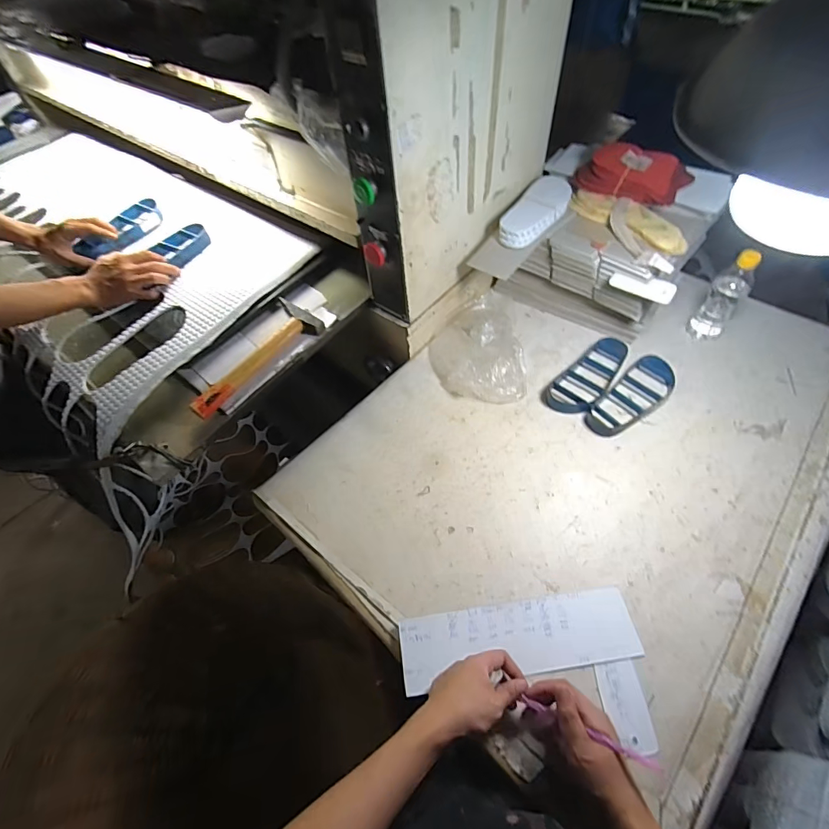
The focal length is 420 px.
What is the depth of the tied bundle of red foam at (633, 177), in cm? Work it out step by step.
Endpoints: (584, 162), (687, 185)
Real size ≈ 20.6 cm
Size in the image = √((687 - 584)² + (185 - 162)²) = 106 px
Distance from the camera = focal length · real size / size in the image = 420 · 20.6 / 106 = 81.6 cm
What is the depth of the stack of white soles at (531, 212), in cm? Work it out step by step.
Endpoints: (499, 243), (568, 181)
Real size ≈ 18.4 cm
Size in the image = √((568 - 499)² + (243 - 181)²) = 93 px
Distance from the camera = focal length · real size / size in the image = 420 · 18.4 / 93 = 83.1 cm
